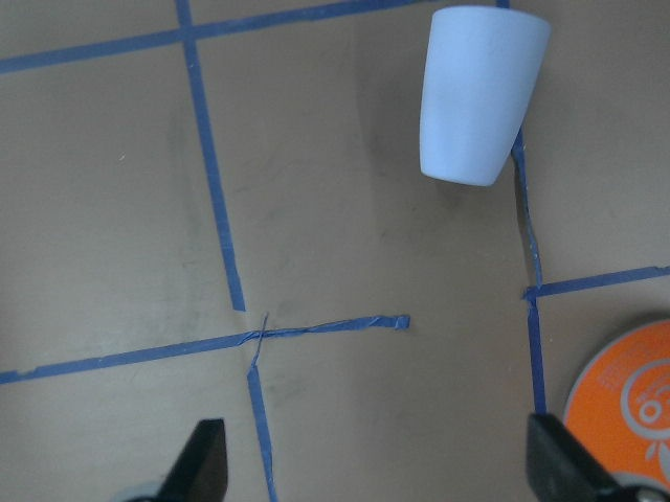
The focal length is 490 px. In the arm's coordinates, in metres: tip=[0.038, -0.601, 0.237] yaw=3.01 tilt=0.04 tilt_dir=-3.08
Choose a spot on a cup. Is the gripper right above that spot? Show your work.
Cup: at (485, 49)
Going straight down, the gripper lands at: (344, 295)
Error right in the image ~ 0.089 m
Error up in the image ~ 0.168 m
Image right, in the arm's axes = (cos(yaw), sin(yaw)) = (cos(3.01), sin(3.01)) = (-0.991, 0.131)
Image up, in the arm's axes = (-sin(yaw), cos(yaw)) = (-0.131, -0.991)
Move = error right * image right + error up * image up = 0.089 * (-0.991, 0.131) + 0.168 * (-0.131, -0.991) = (-0.110, -0.155) m
Target = tip + move = (0.038, -0.601) + (-0.110, -0.155) = (-0.072, -0.756) m
Length of the move = sqrt((-0.110)**2 + (-0.155)**2) = 0.190 m
Lined up (within 0.02 m)? 0.190 >= 0.02, so no
